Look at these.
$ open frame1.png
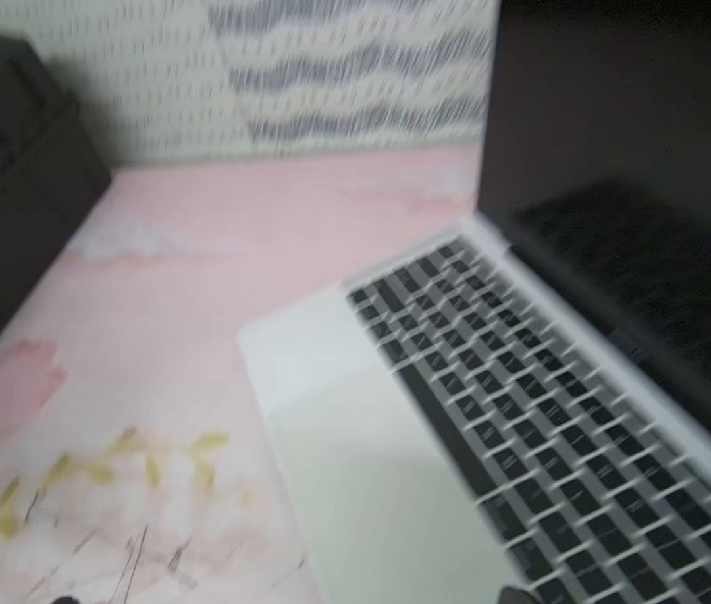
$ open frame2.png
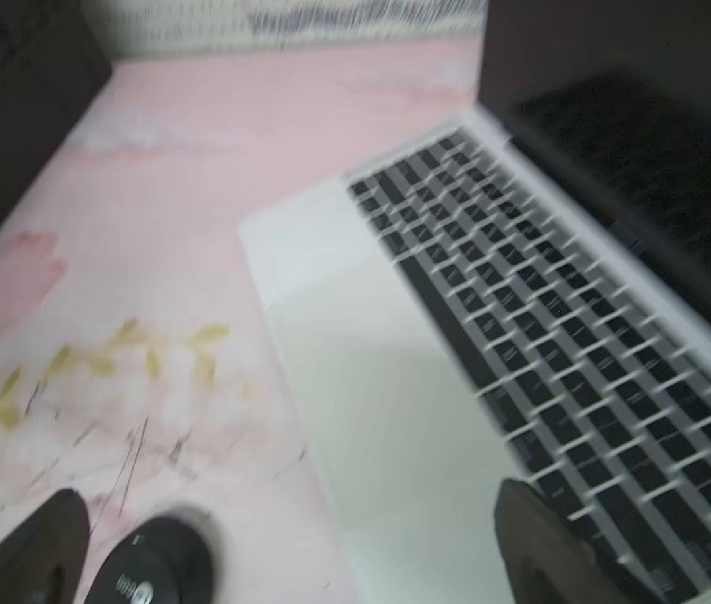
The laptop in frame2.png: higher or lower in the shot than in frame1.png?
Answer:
higher
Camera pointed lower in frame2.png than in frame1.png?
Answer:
yes
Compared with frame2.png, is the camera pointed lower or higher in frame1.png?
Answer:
higher
